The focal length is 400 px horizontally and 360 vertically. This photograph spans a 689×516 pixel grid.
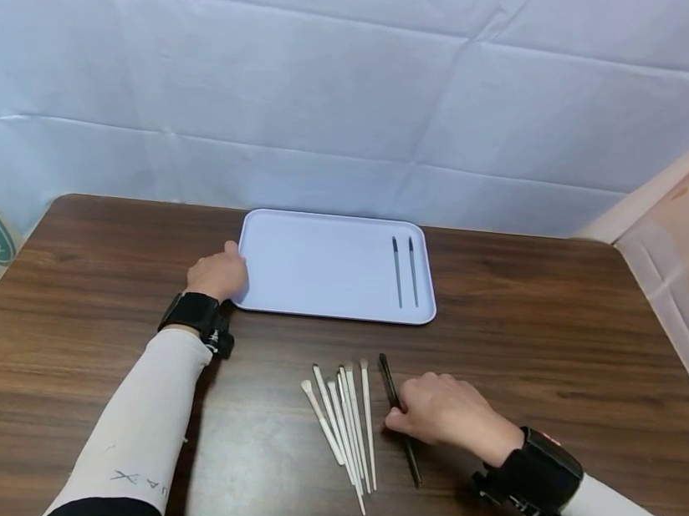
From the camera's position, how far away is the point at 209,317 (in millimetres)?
447

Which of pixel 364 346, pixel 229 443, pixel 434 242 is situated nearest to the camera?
pixel 229 443

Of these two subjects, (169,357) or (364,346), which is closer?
(169,357)

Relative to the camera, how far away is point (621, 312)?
2.195 feet

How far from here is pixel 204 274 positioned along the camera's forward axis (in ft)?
1.70

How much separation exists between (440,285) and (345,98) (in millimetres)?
338

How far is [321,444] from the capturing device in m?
0.47

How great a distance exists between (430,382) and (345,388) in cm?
12.2

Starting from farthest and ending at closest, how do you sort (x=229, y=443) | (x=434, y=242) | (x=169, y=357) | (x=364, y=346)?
(x=434, y=242)
(x=364, y=346)
(x=229, y=443)
(x=169, y=357)

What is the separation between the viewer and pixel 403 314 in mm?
598

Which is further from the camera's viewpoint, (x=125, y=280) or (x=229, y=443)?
(x=125, y=280)

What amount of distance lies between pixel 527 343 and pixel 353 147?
40.0 centimetres

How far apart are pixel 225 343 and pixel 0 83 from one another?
483 millimetres

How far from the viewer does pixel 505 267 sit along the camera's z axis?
2.302 ft

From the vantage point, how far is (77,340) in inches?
19.79

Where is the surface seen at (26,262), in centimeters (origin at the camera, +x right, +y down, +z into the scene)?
(-49.5, 0.6, 56.9)

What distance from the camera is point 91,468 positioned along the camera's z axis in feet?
0.94

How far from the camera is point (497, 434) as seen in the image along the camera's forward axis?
37.3 cm

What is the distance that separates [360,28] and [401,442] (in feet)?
1.71

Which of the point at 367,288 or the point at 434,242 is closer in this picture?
the point at 367,288

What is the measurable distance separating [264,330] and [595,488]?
1.294 feet

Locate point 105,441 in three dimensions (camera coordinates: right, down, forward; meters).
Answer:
(-0.197, 0.170, 0.304)

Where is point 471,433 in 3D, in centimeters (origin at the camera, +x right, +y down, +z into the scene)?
(11.6, 18.0, 37.9)
